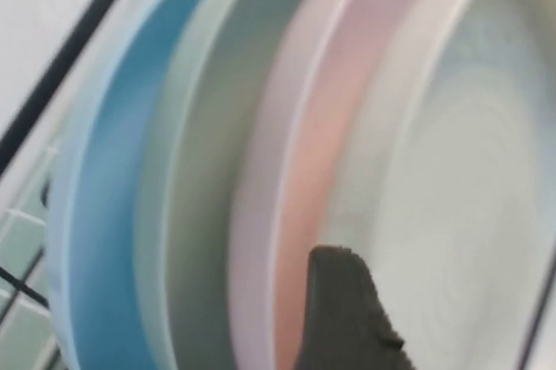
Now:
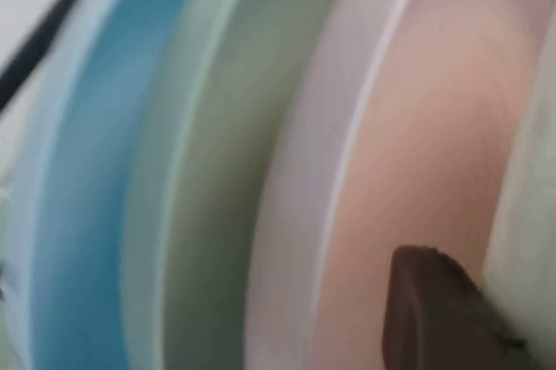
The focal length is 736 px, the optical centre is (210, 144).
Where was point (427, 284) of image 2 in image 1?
on the gripper
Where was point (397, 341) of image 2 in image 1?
on the gripper
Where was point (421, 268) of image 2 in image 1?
on the gripper
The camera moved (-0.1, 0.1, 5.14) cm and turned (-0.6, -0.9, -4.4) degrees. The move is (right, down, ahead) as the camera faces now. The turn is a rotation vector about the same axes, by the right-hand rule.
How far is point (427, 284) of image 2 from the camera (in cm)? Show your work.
Same point in image 1: it moves with the camera, so can't triangulate
Estimated depth ≈ 9.9 cm
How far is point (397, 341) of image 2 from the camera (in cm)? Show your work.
Same point in image 1: it moves with the camera, so can't triangulate
Estimated depth ≈ 10.9 cm
